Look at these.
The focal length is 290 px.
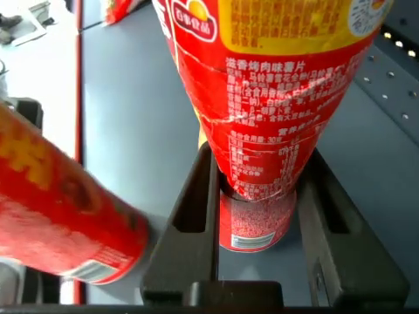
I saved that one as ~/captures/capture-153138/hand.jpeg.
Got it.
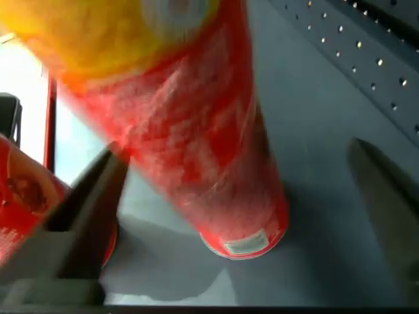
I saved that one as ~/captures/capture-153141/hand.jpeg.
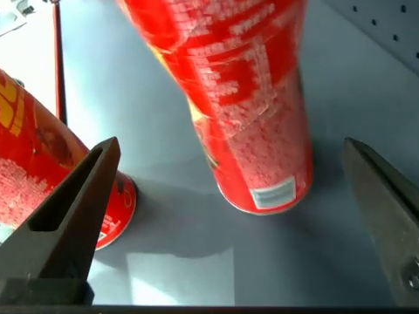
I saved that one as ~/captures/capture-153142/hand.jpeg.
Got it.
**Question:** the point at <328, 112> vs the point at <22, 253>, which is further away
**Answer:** point at <328, 112>

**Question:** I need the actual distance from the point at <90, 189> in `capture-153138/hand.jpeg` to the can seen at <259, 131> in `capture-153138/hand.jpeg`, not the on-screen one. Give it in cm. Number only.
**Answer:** 14.6

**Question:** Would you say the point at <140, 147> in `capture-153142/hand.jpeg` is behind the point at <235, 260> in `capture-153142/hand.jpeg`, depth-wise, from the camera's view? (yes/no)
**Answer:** yes

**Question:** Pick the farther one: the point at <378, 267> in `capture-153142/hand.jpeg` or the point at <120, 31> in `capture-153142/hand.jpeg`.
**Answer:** point at <120, 31> in `capture-153142/hand.jpeg`

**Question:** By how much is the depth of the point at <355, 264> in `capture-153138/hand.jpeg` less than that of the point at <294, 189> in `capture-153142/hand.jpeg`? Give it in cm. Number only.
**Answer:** 9.2

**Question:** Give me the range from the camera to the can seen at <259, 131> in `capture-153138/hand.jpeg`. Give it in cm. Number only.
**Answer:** 7.2

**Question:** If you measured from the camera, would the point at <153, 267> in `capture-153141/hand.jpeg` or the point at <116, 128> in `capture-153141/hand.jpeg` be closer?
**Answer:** point at <116, 128> in `capture-153141/hand.jpeg`

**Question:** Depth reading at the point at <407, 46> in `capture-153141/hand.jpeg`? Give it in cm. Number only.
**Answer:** 18.4

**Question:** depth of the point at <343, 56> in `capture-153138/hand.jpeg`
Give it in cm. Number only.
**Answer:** 5.5

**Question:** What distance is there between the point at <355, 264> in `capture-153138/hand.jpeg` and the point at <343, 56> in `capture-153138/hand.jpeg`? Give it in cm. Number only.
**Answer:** 5.1

